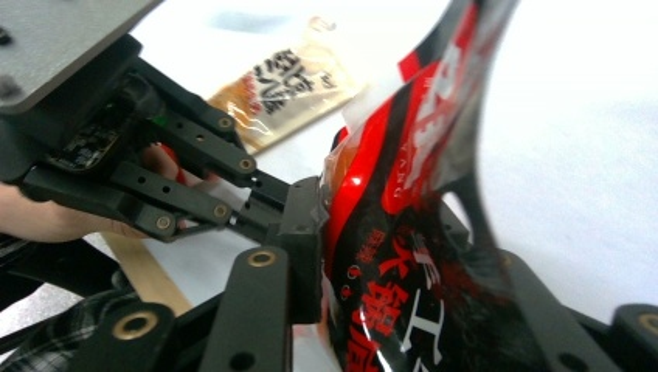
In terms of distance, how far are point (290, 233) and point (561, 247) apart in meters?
0.109

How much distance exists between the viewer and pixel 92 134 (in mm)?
133

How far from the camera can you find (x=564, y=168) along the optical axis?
0.139m

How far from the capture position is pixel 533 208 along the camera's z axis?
0.137 meters

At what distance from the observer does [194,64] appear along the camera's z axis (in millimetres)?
332

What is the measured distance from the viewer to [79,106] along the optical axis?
12.3cm

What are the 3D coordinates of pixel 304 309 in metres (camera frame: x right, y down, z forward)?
(-0.005, 0.029, 0.079)

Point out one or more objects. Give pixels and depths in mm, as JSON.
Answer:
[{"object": "tan packet", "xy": [287, 86], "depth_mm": 227}]

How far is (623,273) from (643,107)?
0.070 m

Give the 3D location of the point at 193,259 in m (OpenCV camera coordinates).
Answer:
(-0.084, 0.047, 0.211)

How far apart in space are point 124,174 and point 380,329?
0.387 ft

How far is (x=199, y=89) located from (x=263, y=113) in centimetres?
11.6

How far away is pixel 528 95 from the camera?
16.1 centimetres

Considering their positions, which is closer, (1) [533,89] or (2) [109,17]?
(2) [109,17]

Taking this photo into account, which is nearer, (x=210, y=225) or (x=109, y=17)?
(x=109, y=17)

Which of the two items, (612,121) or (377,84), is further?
(377,84)

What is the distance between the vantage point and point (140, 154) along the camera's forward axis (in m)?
0.159

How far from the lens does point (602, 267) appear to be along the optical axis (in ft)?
0.389
